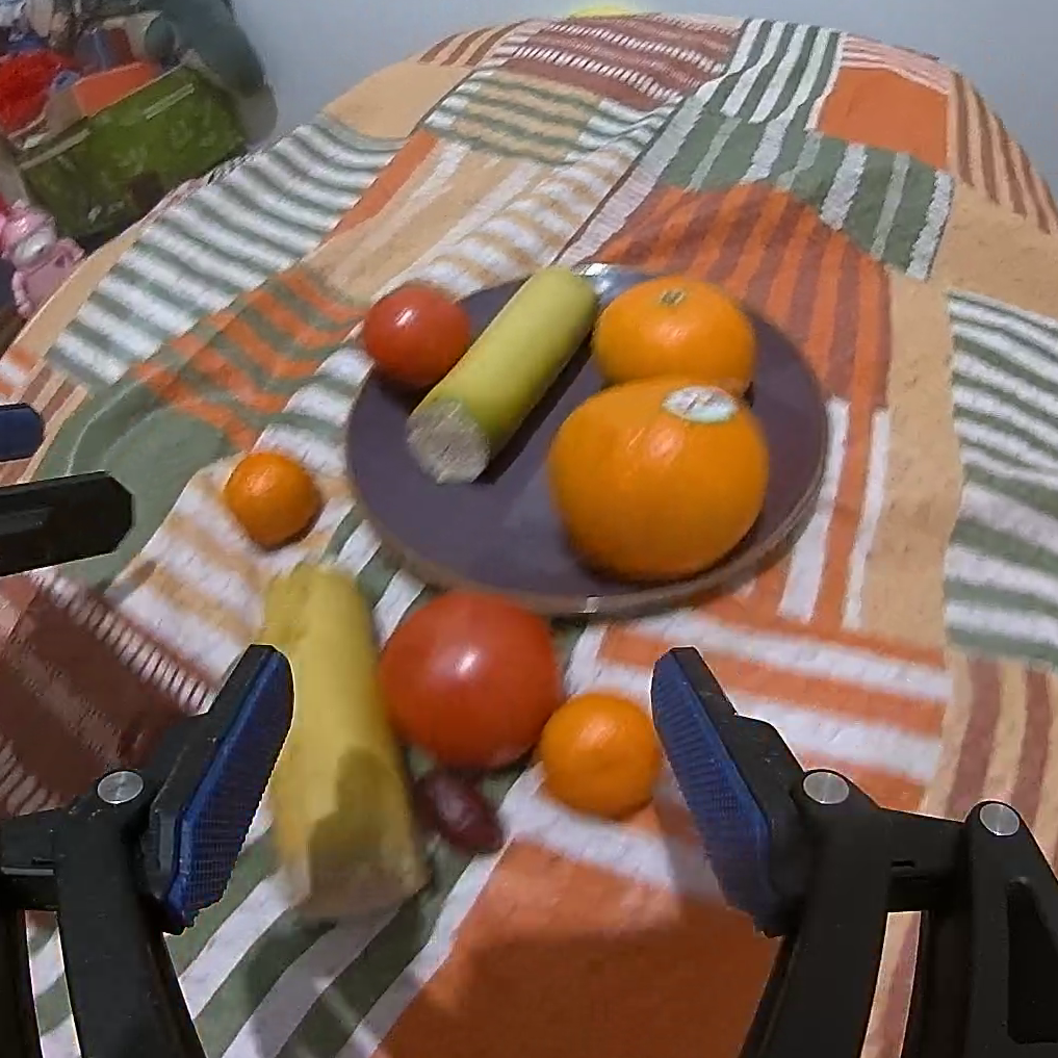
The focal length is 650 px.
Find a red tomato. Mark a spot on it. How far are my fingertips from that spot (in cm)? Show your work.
Where the fingertips would meet: at (473, 679), depth ≈ 12.9 cm
Red tomato: at (472, 682), depth ≈ 15.8 cm
Forward = object depth - fingertip depth = 15.8 - 12.9 = 2.9 cm
Right of the fingertips ≈ 0.0 cm
Down from the fingertips ≈ 0.9 cm
Total distance = sqrt(forward^2 + right^2 + down^2) = sqrt(2.9^2 + 0.0^2 + 0.9^2) = 3.0 cm
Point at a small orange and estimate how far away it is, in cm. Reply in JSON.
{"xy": [599, 748], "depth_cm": 15.1}
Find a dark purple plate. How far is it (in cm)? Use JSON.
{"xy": [495, 532], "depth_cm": 22.9}
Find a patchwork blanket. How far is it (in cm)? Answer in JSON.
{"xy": [998, 602], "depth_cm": 17.4}
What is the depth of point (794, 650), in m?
0.176
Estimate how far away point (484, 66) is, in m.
0.471
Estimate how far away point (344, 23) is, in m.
1.171
